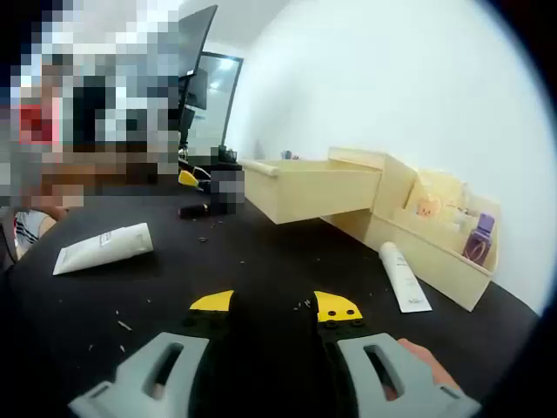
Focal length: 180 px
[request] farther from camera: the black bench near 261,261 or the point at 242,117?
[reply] the point at 242,117
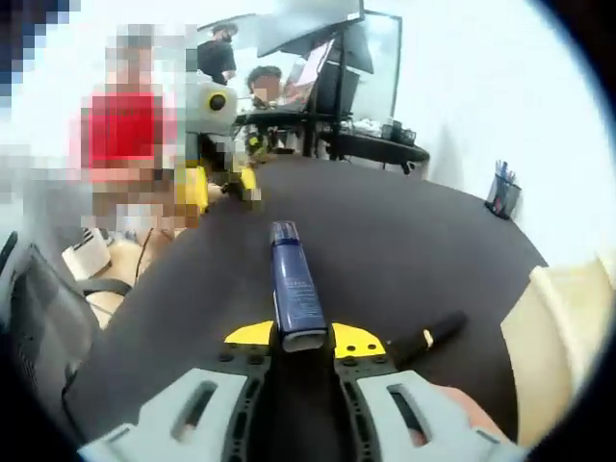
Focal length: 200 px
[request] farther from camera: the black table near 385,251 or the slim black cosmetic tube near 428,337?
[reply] the black table
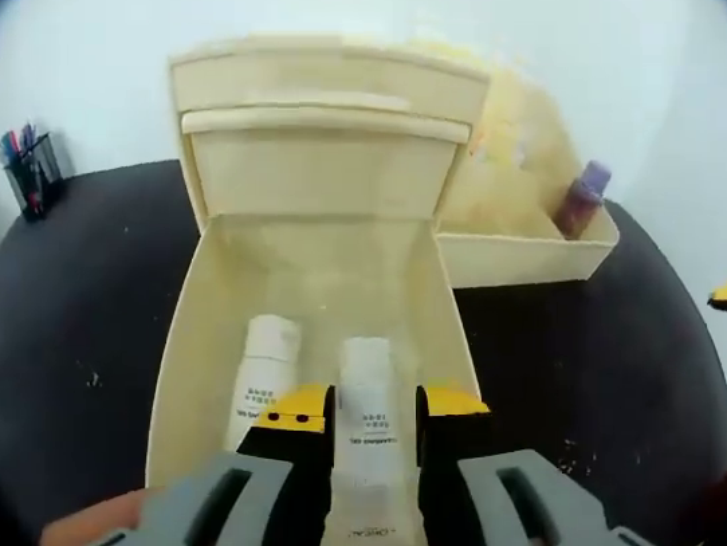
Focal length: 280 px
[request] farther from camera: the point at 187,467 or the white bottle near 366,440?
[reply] the white bottle near 366,440
